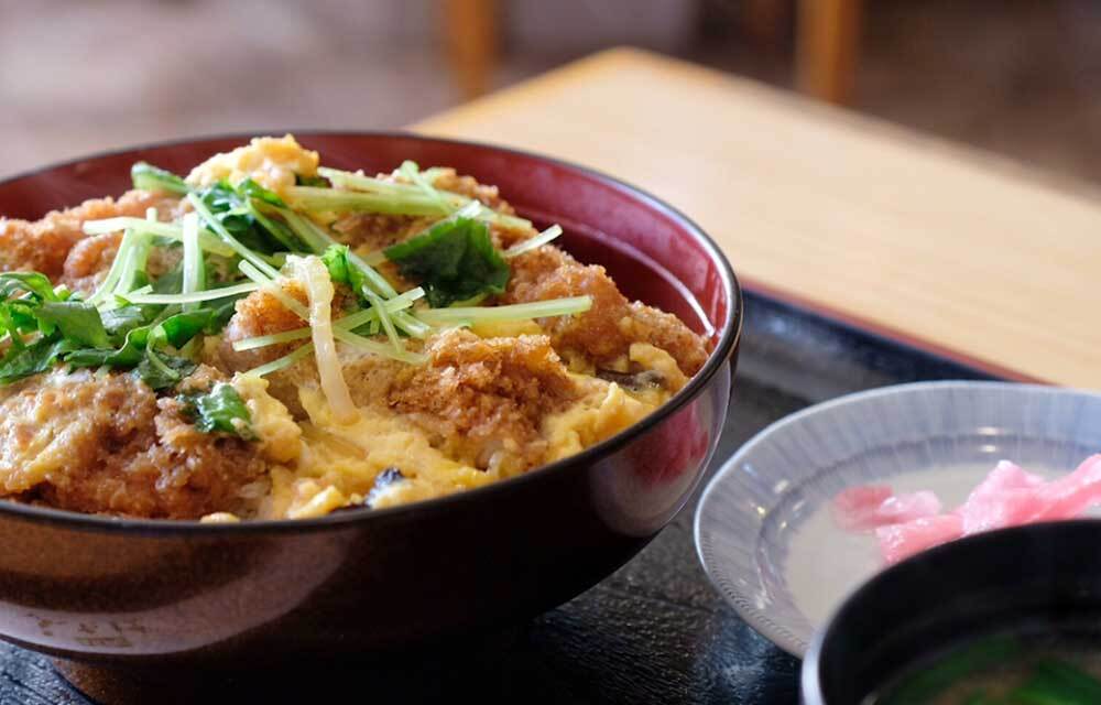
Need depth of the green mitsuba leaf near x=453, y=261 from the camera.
It's 0.366 m away.
